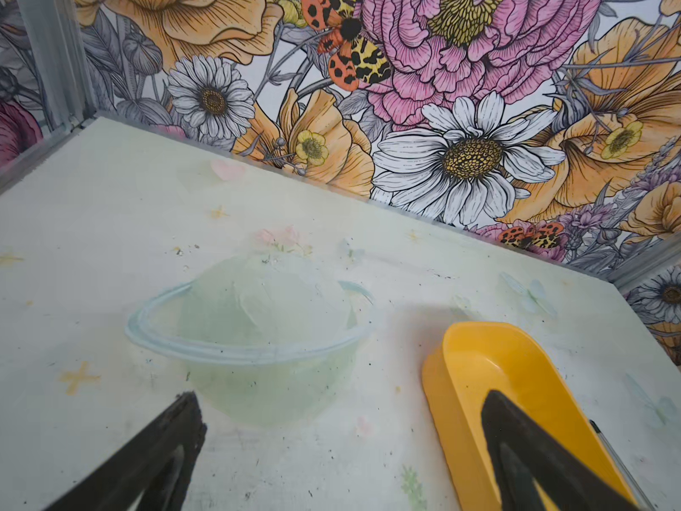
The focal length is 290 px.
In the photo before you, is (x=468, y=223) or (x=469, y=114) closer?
(x=469, y=114)

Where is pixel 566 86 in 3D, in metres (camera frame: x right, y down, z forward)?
(0.353, -0.246, 0.434)

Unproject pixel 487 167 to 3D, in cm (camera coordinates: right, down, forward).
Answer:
(27.8, -15.6, 53.6)

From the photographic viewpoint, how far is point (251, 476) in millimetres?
241

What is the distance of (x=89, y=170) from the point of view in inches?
14.41

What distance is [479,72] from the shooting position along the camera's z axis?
1.396ft

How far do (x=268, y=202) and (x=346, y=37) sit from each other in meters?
0.248

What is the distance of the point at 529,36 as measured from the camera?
392 millimetres

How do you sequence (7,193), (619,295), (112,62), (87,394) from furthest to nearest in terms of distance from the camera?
(619,295) > (112,62) > (7,193) > (87,394)

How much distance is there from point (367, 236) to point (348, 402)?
0.253 m

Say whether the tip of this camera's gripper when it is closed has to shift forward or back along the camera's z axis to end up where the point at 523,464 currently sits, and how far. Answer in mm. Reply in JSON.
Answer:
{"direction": "back", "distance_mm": 18}

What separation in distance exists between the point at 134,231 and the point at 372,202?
396 millimetres

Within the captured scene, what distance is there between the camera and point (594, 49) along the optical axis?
401 millimetres

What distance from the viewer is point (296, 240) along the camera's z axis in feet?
1.377

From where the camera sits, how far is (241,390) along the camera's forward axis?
27.6cm

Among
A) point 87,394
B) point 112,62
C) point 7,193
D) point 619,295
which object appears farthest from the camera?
point 619,295

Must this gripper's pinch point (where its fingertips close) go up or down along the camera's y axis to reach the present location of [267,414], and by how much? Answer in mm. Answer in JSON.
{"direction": "down", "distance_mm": 90}

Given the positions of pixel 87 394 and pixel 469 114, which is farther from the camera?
pixel 469 114

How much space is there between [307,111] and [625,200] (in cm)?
66.9

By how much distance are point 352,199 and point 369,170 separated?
0.063 metres

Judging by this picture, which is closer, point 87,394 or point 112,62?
point 87,394

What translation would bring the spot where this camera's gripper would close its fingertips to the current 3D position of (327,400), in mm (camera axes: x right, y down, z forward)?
(-14, 90, 203)

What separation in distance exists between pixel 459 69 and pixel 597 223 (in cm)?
48.6

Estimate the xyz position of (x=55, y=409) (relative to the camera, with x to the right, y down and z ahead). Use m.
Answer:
(-0.216, 0.110, 0.224)

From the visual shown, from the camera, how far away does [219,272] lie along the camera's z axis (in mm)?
344

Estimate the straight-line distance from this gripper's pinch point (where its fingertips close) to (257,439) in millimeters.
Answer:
206

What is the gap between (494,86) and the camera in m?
0.439
